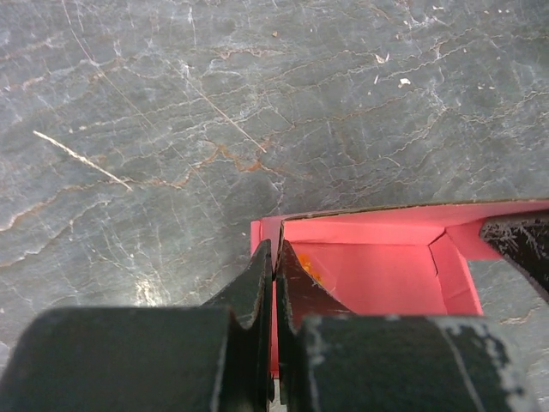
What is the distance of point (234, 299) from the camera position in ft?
0.28

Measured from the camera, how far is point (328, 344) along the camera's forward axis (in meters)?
0.03

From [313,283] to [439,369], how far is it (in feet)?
0.22

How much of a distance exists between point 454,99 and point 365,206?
0.12 metres

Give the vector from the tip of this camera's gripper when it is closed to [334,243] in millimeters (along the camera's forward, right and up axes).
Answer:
(61, 37, -3)

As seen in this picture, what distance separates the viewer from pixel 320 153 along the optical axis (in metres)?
0.23

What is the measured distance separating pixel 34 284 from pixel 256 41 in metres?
0.21

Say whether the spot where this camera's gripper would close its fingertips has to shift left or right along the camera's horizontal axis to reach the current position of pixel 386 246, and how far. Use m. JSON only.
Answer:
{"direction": "right", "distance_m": 0.070}

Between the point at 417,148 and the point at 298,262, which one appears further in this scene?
the point at 417,148

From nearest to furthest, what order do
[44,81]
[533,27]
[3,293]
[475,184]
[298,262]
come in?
[298,262] < [3,293] < [44,81] < [475,184] < [533,27]

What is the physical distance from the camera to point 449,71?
0.26m

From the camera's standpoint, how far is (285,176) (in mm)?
226

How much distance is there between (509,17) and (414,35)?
0.09 meters

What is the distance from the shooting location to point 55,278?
0.637ft

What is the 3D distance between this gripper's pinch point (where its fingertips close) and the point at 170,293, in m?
0.09

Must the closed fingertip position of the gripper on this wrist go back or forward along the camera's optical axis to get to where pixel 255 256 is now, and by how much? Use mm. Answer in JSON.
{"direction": "back", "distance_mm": 21}

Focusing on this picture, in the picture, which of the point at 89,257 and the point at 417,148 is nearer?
the point at 89,257

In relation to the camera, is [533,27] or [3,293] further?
[533,27]

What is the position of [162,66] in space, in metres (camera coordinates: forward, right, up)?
(0.226, -0.079, 0.095)

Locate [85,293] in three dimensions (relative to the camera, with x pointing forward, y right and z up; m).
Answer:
(0.195, -0.114, -0.051)

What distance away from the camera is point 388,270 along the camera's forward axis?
0.21m

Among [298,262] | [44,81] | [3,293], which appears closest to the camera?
[298,262]

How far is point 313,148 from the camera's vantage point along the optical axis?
0.765ft

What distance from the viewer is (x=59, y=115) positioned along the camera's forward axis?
210mm

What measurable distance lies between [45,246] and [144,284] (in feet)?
0.20

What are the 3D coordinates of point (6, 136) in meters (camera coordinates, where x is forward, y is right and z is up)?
(0.203, -0.167, 0.043)
